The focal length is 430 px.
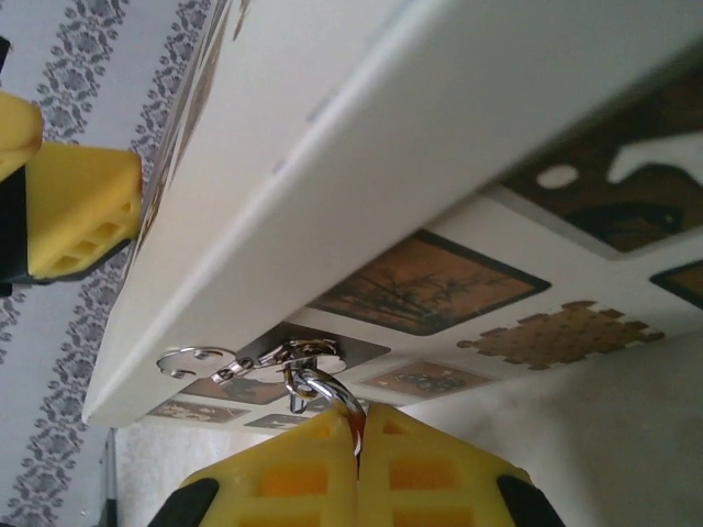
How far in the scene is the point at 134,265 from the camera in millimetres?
148

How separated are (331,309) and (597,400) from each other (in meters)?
0.06

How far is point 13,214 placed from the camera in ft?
0.57

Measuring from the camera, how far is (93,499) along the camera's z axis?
617mm

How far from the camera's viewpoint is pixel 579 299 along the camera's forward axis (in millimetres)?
71

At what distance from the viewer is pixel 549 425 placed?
97 millimetres

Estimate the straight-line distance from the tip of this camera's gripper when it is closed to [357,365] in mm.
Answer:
15

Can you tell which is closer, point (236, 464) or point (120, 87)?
point (236, 464)

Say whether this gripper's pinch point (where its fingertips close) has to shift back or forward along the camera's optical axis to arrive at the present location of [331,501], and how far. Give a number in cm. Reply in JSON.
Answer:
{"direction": "back", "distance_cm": 3.5}

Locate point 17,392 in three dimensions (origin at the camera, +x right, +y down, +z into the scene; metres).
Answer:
(-0.491, 0.182, 0.626)

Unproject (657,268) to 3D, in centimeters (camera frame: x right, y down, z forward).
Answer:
(4.5, 0.0, 6.3)

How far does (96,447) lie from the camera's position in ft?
2.24

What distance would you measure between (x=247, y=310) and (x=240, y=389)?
0.06 m

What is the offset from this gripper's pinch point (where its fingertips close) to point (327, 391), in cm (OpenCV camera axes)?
(-0.5, -1.0, -0.6)

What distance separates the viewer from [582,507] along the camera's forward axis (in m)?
0.09

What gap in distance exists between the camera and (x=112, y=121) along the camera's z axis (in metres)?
0.66

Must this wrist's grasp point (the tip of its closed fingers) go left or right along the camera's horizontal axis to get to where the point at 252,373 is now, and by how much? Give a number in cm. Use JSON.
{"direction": "left", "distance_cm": 2.5}

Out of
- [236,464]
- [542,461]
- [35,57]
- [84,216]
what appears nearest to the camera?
[236,464]

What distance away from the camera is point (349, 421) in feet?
0.28

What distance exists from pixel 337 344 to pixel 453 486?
34mm

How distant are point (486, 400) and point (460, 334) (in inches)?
1.52

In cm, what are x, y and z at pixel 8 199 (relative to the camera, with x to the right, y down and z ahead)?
(-14.1, -2.8, 17.5)

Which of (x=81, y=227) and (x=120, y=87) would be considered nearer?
(x=81, y=227)

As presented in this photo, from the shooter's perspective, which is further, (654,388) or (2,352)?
(2,352)

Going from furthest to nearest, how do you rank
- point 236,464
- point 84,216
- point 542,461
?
point 84,216 > point 542,461 > point 236,464

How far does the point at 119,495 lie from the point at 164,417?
0.44 meters

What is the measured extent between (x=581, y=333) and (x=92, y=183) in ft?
0.56
